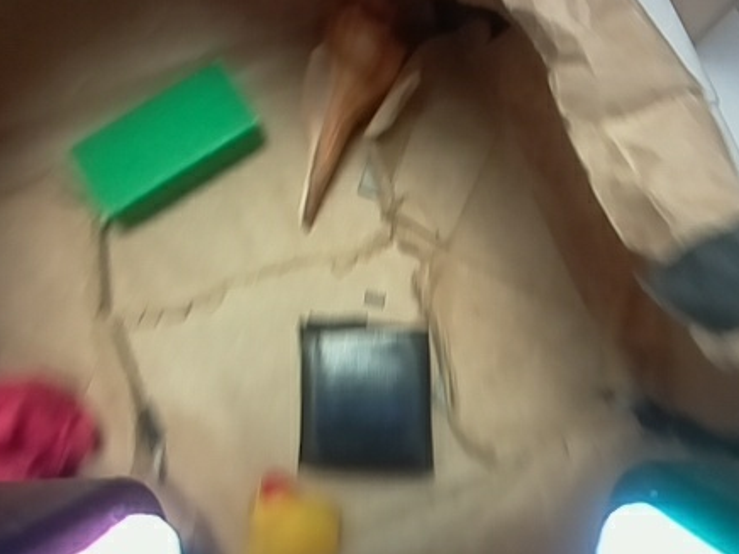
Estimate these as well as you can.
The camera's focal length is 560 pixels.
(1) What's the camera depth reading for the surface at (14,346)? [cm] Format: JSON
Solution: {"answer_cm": 19.2}
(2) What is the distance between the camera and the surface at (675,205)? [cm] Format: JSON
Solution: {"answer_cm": 10.2}
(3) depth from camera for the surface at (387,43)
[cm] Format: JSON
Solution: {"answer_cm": 20.2}
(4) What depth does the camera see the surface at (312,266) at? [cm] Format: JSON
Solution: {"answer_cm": 20.5}
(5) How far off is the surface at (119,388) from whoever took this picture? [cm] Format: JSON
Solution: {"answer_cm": 19.1}
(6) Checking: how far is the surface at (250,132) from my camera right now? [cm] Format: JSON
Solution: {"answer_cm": 20.3}
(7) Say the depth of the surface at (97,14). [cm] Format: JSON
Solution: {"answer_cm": 19.2}
